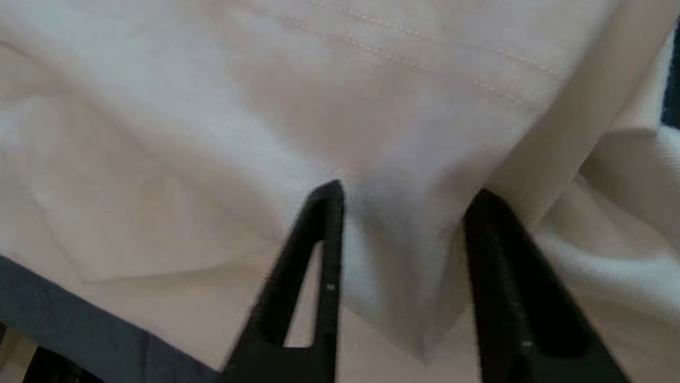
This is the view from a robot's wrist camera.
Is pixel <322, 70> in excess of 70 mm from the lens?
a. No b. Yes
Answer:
b. Yes
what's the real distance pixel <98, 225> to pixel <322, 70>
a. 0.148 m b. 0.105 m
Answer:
b. 0.105 m
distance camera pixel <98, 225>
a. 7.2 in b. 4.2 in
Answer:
a. 7.2 in
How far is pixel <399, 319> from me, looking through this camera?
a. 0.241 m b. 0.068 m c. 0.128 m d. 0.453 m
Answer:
c. 0.128 m
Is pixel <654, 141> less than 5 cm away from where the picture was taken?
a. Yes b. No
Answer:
b. No
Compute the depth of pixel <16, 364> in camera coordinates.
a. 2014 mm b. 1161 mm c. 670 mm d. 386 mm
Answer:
c. 670 mm
